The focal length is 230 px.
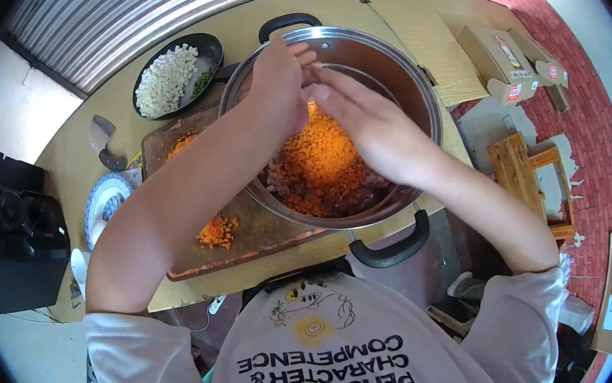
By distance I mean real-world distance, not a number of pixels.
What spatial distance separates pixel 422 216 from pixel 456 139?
29.2 cm

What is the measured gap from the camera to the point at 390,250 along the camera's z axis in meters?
0.21

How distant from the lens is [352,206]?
1.122 feet

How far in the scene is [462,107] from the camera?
135.2 cm

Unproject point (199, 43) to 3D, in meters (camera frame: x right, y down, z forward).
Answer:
(-0.265, -0.364, 0.425)

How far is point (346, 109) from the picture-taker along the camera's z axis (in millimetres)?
162

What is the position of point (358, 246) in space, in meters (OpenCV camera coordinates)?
(0.052, 0.055, 0.217)

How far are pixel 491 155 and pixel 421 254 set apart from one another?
0.83m

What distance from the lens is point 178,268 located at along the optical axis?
343 mm

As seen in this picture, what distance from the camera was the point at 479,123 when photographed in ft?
4.05

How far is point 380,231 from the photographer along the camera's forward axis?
0.36m

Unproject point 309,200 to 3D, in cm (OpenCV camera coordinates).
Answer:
(0.6, 1.4, 35.0)

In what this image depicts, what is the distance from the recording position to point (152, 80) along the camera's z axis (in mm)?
362

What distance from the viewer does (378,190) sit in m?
0.37

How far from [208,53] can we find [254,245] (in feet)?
1.45

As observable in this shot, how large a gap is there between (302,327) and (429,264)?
1.41m
